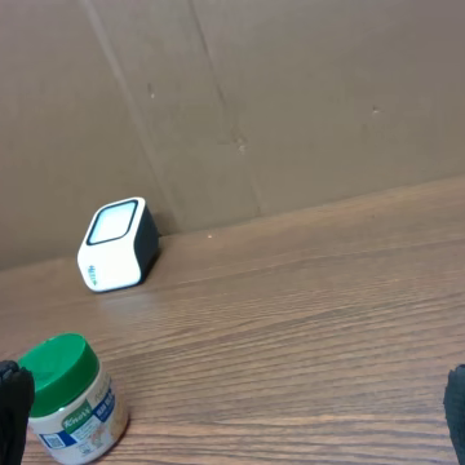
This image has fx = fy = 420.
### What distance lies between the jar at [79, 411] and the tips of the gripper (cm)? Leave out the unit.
26.4

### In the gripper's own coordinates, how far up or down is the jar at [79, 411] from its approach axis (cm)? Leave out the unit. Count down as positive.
17.7

